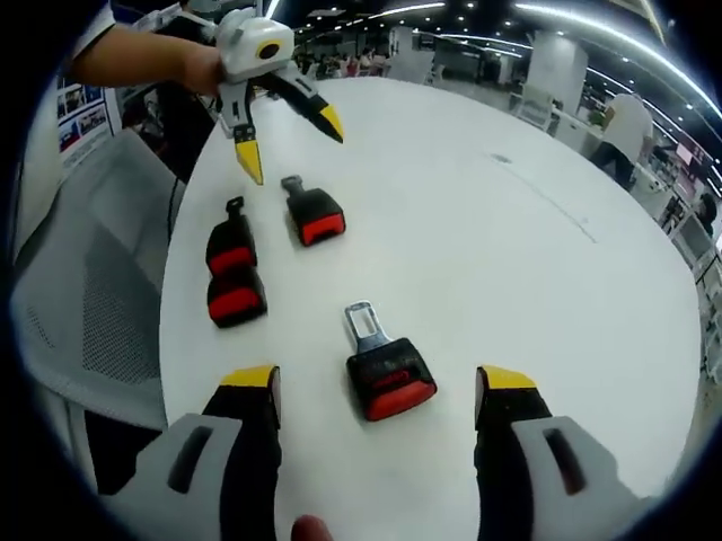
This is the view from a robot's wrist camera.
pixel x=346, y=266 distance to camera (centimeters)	24.0
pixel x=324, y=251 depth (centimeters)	25.3
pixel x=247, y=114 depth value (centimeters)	19.4
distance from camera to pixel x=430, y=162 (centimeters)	38.6
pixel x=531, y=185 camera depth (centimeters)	37.1
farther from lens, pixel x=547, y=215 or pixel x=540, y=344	pixel x=547, y=215
